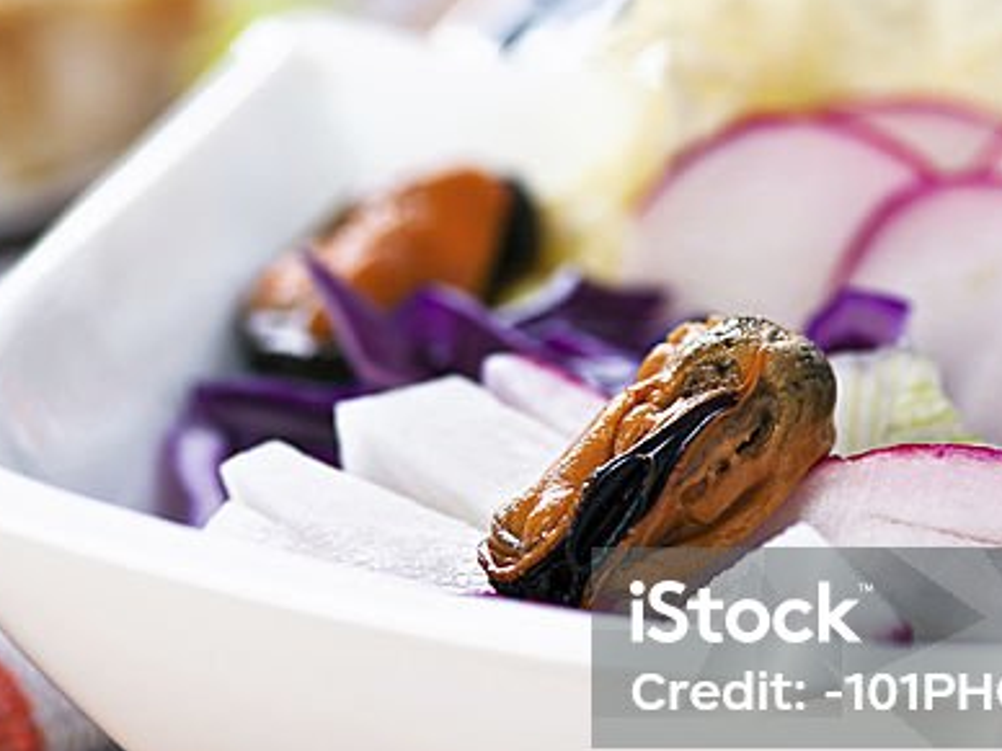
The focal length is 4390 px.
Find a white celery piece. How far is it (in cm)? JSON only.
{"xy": [344, 520], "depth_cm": 39.5}
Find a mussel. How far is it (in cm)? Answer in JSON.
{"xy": [672, 463], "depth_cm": 37.9}
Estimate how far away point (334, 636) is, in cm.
36.2
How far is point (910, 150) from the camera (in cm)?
46.1
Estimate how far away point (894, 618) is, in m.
0.369
